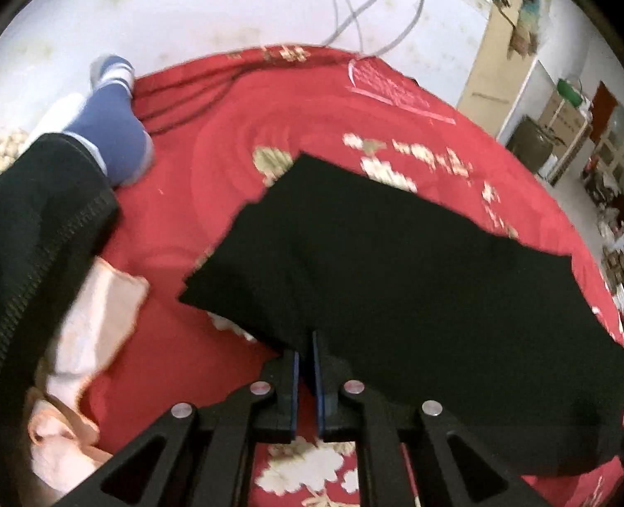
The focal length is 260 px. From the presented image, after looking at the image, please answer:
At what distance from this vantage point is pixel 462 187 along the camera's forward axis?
23.4cm

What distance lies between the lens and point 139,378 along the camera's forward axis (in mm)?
112

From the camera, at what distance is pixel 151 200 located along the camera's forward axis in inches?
7.23

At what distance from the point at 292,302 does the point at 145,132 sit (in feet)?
0.734

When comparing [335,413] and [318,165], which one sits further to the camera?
[318,165]

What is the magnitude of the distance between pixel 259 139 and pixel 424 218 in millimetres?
168

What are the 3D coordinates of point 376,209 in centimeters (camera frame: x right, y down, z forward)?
(5.0, -3.4, 19.2)

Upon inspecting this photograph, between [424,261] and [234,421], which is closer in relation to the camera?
[234,421]

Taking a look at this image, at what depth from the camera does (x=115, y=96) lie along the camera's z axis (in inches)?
6.51

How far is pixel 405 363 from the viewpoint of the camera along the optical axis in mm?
132

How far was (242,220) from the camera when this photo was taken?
0.564ft

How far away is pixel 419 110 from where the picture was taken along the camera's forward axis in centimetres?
32.7

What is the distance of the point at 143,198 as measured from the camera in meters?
0.184

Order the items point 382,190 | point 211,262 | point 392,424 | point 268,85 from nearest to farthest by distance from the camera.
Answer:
point 392,424 < point 211,262 < point 382,190 < point 268,85

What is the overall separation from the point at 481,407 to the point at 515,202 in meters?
0.253

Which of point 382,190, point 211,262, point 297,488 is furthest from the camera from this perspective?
point 382,190

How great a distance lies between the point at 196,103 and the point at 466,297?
35.1 cm

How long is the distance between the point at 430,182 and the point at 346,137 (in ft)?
0.321

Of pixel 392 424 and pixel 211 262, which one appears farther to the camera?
pixel 211 262

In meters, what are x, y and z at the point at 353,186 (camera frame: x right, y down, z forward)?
(0.035, -0.055, 0.203)

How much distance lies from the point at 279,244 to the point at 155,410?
0.130 meters

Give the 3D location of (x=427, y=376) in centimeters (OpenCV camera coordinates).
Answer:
(7.0, 7.2, 12.8)

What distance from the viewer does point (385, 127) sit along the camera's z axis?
0.898 ft
